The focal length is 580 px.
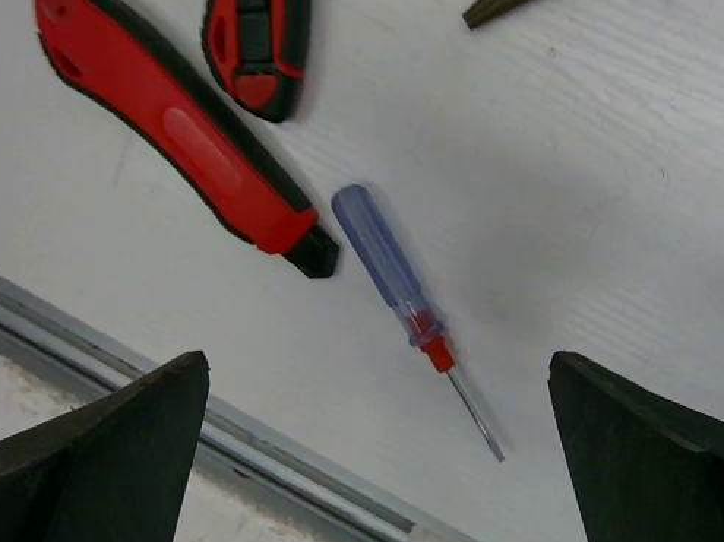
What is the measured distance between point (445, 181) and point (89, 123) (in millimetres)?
159

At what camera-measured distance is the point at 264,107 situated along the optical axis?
0.22 metres

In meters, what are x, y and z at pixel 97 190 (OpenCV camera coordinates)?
(-0.120, -0.036, 0.264)

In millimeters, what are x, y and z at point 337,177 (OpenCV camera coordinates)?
(-10, -38, 234)

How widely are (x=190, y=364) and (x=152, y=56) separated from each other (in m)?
0.14

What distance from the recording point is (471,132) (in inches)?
8.50

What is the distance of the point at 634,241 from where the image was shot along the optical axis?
210mm

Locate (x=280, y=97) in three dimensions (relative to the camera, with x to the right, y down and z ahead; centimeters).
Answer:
(-3.1, -6.5, 21.8)

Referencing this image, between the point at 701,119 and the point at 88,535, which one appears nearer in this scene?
the point at 88,535

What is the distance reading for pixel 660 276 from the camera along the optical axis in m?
0.21

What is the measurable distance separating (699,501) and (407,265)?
0.16 meters

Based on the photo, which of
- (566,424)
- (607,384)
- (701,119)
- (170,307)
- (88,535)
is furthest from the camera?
(170,307)

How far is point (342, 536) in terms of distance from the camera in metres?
0.28

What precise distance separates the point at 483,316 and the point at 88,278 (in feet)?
0.61

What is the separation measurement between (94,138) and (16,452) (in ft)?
0.67

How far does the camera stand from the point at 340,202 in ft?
0.74

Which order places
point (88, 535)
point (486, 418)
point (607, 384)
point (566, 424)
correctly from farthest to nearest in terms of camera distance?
point (486, 418) → point (566, 424) → point (607, 384) → point (88, 535)

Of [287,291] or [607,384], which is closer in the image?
[607,384]

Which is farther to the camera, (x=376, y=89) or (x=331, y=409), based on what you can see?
(x=331, y=409)

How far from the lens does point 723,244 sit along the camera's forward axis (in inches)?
7.96

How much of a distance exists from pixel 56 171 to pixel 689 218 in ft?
0.88

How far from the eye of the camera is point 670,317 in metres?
0.21

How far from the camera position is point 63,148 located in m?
0.26
